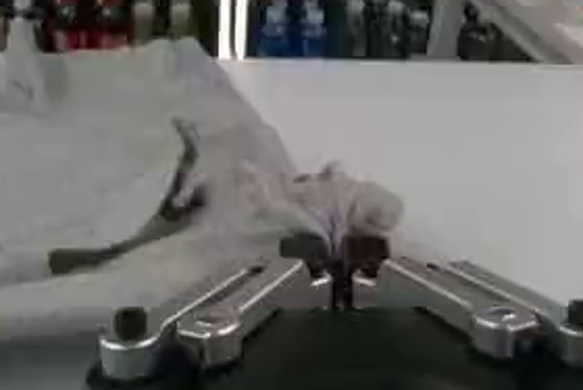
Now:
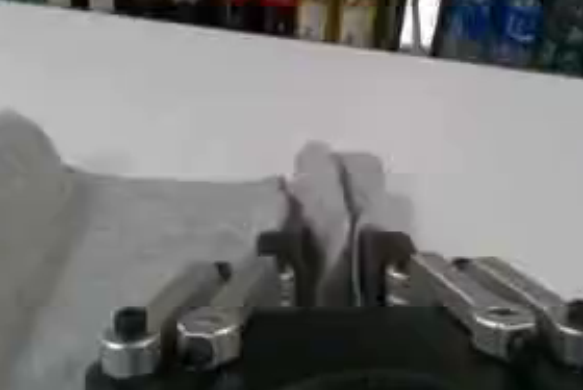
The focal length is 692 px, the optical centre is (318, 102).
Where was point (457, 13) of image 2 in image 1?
[262, 45]
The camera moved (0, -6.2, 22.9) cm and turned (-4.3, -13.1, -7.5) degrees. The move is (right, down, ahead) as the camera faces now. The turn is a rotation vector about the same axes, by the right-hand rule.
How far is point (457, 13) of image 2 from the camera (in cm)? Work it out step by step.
In image 1: (262, 45)
Lens distortion: small
With the camera's turn undone = (262, 45) rotated by (4.3, 13.1, 7.5) degrees = (433, -5)
Parallax in x = 433 − 457 = -24 px
Pixels from centre = 433 − 318 = 115 px
Depth = (focal length × move right − pixels from centre × move ahead) ÷ parallax = (692 × 0 − 115 × 22.9) ÷ (-24) = (0 − 2633.5) ÷ (-24) = -2633.5 ÷ (-24) = 109.7 cm
